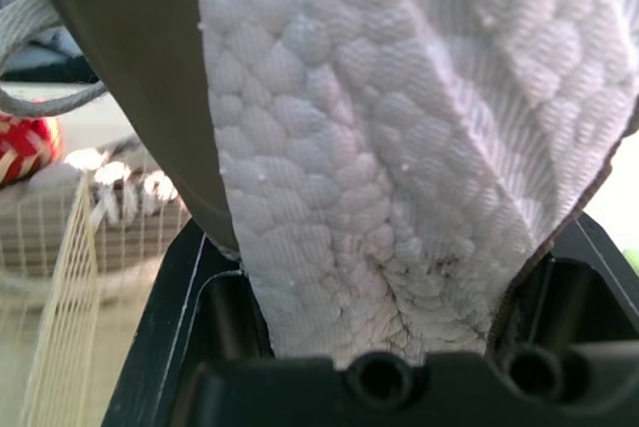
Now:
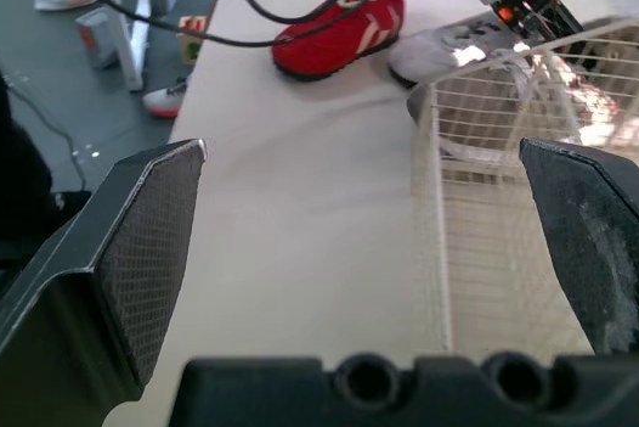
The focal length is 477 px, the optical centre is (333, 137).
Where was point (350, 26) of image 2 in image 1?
out of view
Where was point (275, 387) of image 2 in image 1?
on the gripper
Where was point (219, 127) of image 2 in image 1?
out of view
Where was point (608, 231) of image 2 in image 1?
on the gripper
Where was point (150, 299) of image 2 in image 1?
on the gripper
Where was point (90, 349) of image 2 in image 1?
on the gripper
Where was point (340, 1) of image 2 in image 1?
out of view
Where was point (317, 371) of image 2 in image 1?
on the gripper
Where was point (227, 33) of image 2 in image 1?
out of view
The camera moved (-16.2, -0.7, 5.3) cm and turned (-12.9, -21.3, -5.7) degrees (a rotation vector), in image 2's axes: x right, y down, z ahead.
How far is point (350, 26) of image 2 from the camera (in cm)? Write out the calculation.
Same point in image 1: out of view, so can't triangulate
Estimated depth ≈ 46.9 cm
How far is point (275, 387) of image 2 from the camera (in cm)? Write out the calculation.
Same point in image 1: it moves with the camera, so can't triangulate
Estimated depth ≈ 4.7 cm
